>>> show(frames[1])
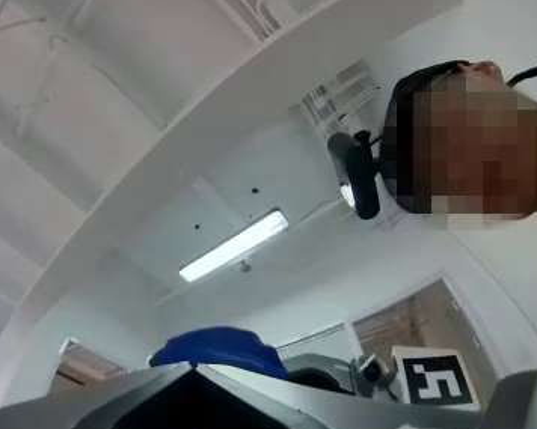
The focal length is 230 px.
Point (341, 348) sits 1.97 m from the camera.
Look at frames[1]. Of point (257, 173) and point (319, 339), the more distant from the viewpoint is point (257, 173).
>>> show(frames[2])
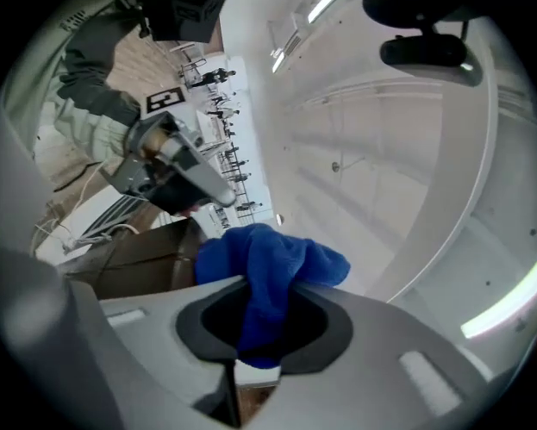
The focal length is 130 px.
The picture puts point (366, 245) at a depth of 2.62 m.
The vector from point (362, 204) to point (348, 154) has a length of 1.16 m.
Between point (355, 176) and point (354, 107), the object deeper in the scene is point (355, 176).
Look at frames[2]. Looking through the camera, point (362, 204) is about 2.55 m away.
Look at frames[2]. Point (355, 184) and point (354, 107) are 1.57 m apart.
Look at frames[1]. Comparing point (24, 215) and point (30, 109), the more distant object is point (24, 215).
